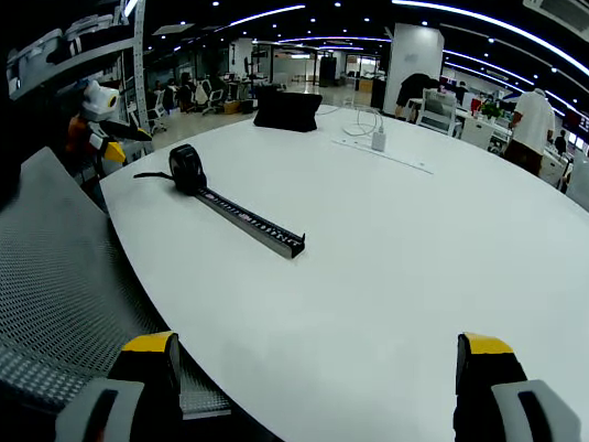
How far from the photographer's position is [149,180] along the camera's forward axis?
0.479 m

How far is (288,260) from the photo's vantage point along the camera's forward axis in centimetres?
27.9

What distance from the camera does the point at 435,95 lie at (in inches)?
90.86

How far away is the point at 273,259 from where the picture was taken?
0.923 ft

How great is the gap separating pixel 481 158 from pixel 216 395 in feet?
3.361

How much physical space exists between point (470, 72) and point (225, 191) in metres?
7.155

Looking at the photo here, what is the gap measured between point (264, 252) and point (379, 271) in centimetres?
14.3

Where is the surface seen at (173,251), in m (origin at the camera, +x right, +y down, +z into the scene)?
(-0.168, 0.041, 0.290)

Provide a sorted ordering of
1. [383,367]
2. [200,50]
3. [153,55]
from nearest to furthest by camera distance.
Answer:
[383,367] < [153,55] < [200,50]

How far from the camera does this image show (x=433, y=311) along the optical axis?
210 millimetres

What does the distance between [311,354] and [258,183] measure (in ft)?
1.072

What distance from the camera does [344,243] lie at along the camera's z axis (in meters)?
0.303

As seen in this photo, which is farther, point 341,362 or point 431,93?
point 431,93

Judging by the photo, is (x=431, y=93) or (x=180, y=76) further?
(x=180, y=76)

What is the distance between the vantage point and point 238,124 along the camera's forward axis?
2.769ft

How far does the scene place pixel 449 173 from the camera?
50.6cm

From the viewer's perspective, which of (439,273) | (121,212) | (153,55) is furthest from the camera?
(153,55)

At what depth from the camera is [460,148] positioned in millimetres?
727

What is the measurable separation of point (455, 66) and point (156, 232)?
729.9 cm

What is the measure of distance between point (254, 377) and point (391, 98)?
6.474 meters

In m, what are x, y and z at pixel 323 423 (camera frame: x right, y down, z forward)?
(0.019, 0.160, 0.131)

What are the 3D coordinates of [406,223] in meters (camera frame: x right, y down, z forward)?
(0.176, 0.003, 0.337)

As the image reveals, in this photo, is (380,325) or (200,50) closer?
(380,325)
